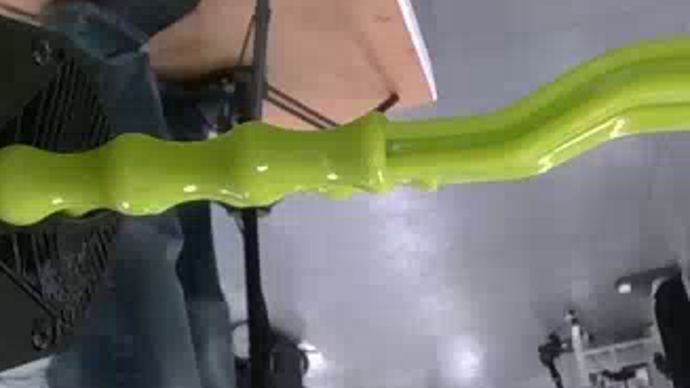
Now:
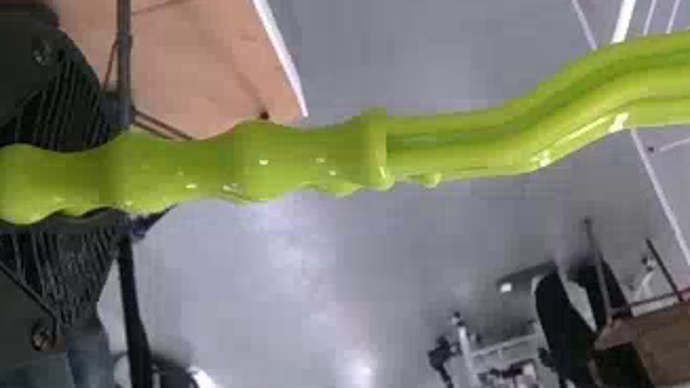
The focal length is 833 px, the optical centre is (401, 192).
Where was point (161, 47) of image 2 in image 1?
[296, 23]
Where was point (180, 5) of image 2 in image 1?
out of view
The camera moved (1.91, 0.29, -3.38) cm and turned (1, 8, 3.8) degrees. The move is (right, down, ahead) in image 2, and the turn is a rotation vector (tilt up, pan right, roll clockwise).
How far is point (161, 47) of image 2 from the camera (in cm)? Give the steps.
In image 1: (296, 23)
Lens distortion: small
Without the rotation = (296, 23) rotated by (-1, -8, -3.8) degrees = (165, 45)
Parallax in x = 165 - 161 = 4 px, too small to triangulate
Depth by eye ≈ 150.4 cm
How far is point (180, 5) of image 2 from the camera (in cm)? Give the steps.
In image 1: out of view, so can't triangulate
Depth by eye ≈ 142.7 cm
